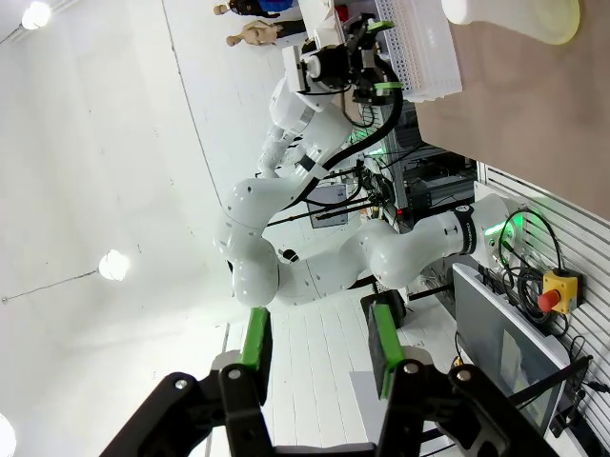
Q: Of the two, point <97, 67> and point <540, 150>, which one is farther back?
A: Point <97, 67>
Q: Which one is closer to the lens, point <355, 346> or point <114, 57>, in this image?
A: Point <355, 346>
Q: What's the camera depth reading for point <92, 246>? I need it in feet. No need to be exact. Write numbers in words.
A: Sixteen feet
Q: Which is the more distant of point <404, 90> and point <431, 328>?
A: Point <431, 328>
